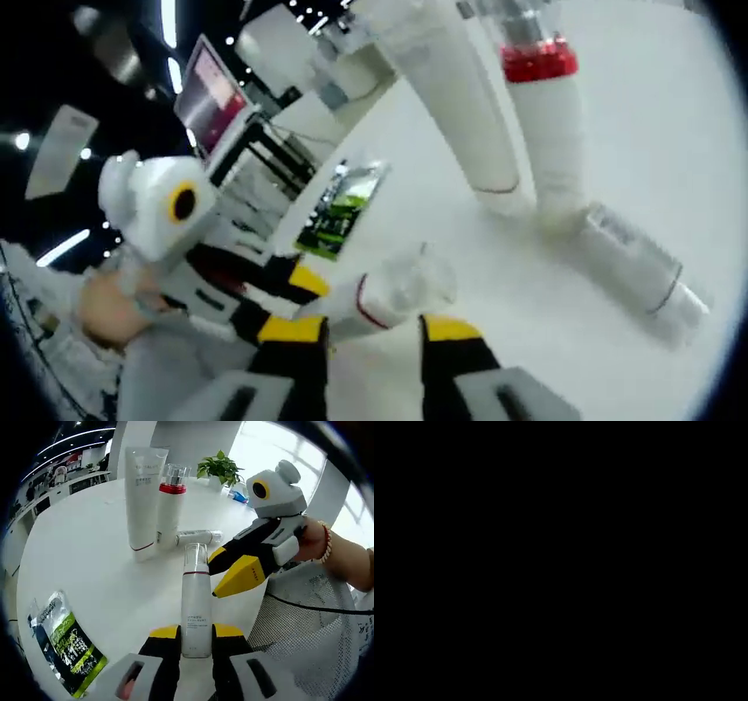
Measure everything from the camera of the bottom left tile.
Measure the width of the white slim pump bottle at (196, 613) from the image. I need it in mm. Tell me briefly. Roughly 27 mm.
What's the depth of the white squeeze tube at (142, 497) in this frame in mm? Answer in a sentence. Its depth is about 128 mm.
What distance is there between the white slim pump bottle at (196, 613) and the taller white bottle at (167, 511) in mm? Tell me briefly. Around 157 mm, point to point.
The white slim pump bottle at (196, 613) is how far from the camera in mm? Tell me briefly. 101 mm or so.
